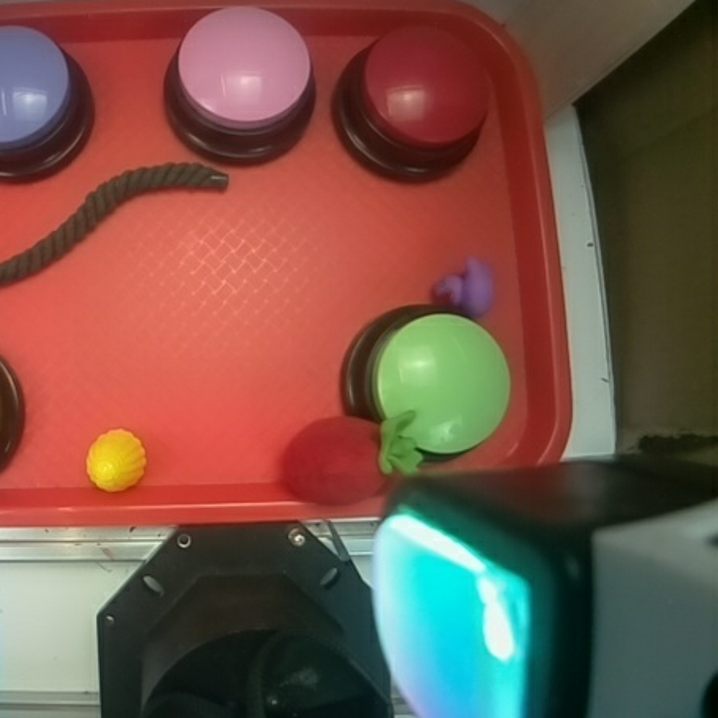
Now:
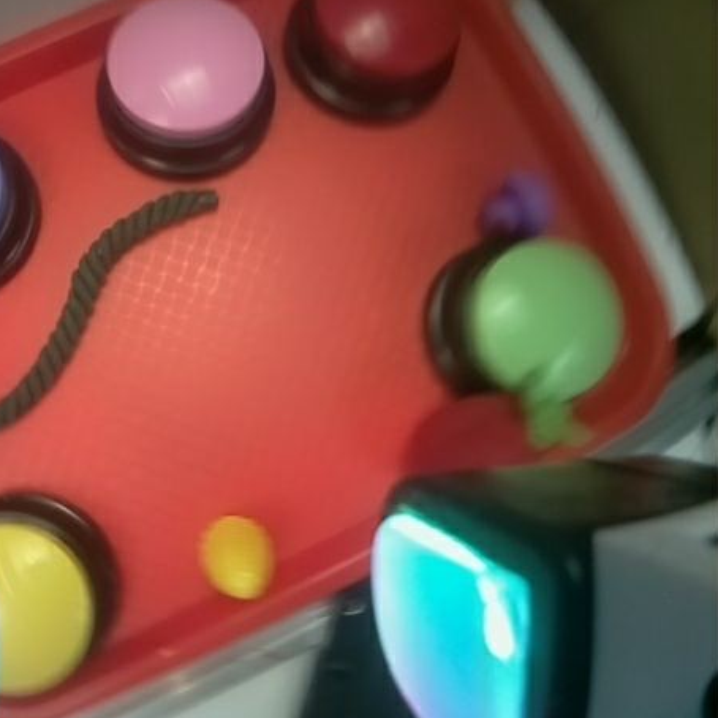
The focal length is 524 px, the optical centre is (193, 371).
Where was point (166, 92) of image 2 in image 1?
[224, 84]
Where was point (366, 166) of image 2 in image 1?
[358, 207]
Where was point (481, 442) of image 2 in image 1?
[340, 451]
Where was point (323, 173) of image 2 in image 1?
[321, 198]
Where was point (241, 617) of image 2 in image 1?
[97, 508]
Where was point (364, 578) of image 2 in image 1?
[207, 524]
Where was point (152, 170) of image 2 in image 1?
[186, 140]
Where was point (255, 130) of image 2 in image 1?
[282, 143]
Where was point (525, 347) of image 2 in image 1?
[411, 394]
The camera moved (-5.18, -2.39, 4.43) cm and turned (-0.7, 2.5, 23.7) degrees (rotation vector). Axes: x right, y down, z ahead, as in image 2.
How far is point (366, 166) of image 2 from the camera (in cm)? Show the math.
Match in image 1: (358, 207)
Lens distortion: small
Corrected for the turn = (358, 207) rotated by (0.7, -2.5, -23.7) degrees = (254, 154)
Shift in x = 254 − 366 = -112 px
Pixels from centre = 254 − 193 = 61 px
Depth = (focal length × move right − pixels from centre × move ahead) / shift = (524 × (-5.18) − 61 × 4.43) / (-112) = (-2714.32 − 270.23) / (-112) = -2984.55 / (-112) = 26.6 cm
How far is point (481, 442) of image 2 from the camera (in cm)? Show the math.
Match in image 1: (340, 451)
Lens distortion: too large to triangulate
Depth by eye ≈ 21.9 cm
